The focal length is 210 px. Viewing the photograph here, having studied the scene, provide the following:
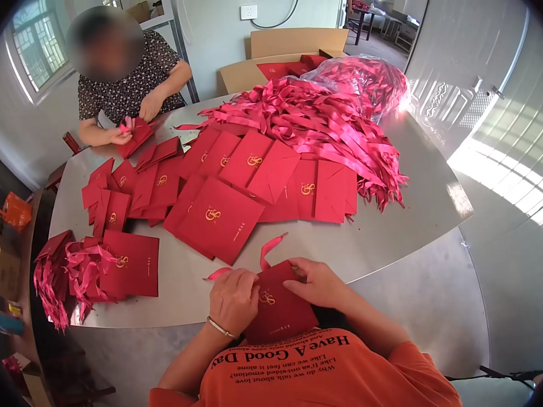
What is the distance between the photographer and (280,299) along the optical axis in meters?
0.358

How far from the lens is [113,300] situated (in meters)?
0.344

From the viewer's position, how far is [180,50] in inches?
34.62

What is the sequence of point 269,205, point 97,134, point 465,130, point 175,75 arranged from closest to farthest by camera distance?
point 269,205 → point 97,134 → point 175,75 → point 465,130

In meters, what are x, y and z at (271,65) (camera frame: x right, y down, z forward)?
(-0.002, -0.714, 0.913)

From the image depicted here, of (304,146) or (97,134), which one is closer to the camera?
(304,146)

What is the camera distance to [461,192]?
481 mm

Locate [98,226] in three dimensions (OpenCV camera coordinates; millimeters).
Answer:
(-475, 60, 422)

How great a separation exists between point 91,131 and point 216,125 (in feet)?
1.972

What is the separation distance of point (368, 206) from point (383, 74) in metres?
0.492

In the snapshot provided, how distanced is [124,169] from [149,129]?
0.536 feet

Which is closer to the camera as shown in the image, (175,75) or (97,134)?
(97,134)

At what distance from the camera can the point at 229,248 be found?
41.3 centimetres

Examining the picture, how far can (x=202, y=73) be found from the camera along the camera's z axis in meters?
1.063

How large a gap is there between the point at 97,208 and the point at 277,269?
520mm

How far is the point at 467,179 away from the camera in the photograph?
104.7 centimetres

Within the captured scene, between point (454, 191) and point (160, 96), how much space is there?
3.495 feet

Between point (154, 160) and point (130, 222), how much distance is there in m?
0.175

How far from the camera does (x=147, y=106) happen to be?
1.888 feet

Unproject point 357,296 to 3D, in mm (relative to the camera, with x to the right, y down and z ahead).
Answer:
(137, 149, 290)

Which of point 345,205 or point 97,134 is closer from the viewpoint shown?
point 345,205

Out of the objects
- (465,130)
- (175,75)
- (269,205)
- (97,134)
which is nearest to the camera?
(269,205)

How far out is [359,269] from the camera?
0.454 m
